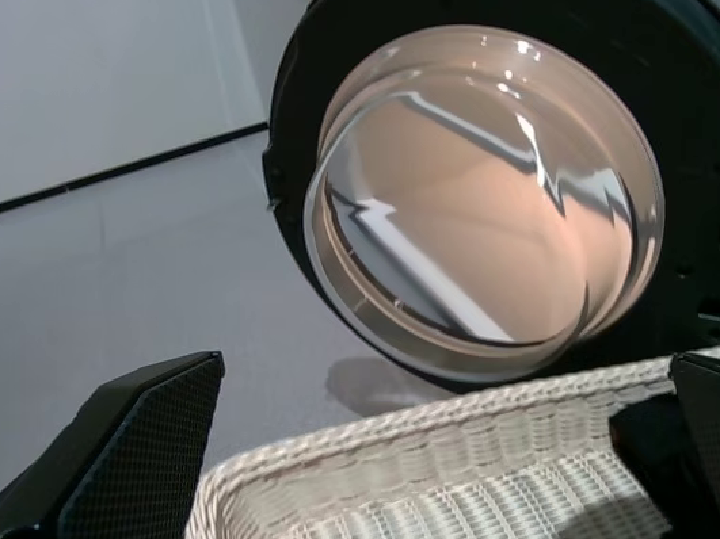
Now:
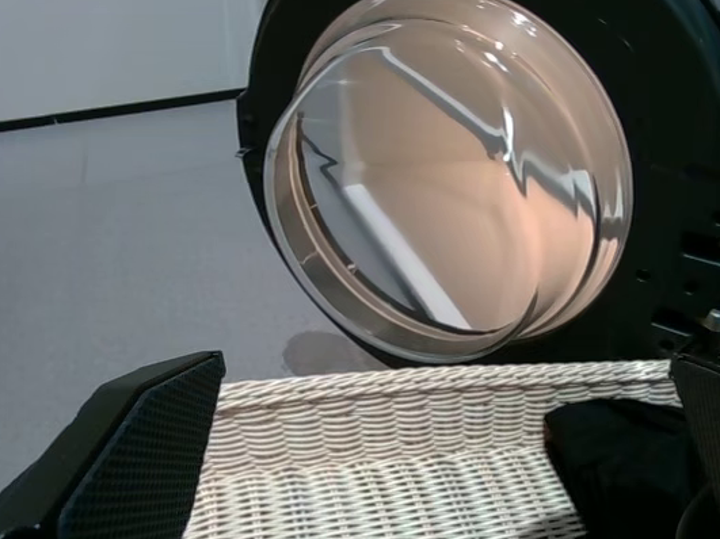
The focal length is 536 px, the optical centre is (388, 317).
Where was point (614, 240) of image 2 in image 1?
[652, 240]
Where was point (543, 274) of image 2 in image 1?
[588, 282]
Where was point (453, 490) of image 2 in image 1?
[533, 504]
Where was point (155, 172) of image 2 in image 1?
[171, 224]
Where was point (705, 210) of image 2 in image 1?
out of view
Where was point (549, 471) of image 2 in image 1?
[622, 472]
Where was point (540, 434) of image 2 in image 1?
[606, 437]
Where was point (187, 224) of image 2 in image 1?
[210, 270]
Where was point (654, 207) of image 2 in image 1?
[687, 206]
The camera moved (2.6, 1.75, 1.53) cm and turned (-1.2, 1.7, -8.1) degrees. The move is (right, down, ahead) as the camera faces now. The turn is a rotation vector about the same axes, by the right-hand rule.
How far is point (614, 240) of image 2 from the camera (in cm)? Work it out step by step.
In image 1: (652, 240)
Lens distortion: small
Without the rotation = (652, 240) rotated by (1.2, -1.7, 8.1) degrees = (642, 266)
Disparity in x = 642 - 614 = 28 px
Pixels from centre = 642 - 388 = 254 px
Depth = (focal length × move right - pixels from centre × move ahead) / disparity = (536 × 2.6 - 254 × 1.53) / 28 = (1393.6 - 388.62) / 28 = 1004.98 / 28 = 35.9 cm
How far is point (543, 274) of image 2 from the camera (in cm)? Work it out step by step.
In image 1: (588, 282)
Lens distortion: small
Without the rotation = (588, 282) rotated by (1.2, -1.7, 8.1) degrees = (574, 298)
Disparity in x = 574 - 543 = 31 px
Pixels from centre = 574 - 388 = 186 px
Depth = (focal length × move right - pixels from centre × move ahead) / disparity = (536 × 2.6 - 186 × 1.53) / 31 = (1393.6 - 284.58) / 31 = 1109.02 / 31 = 35.8 cm
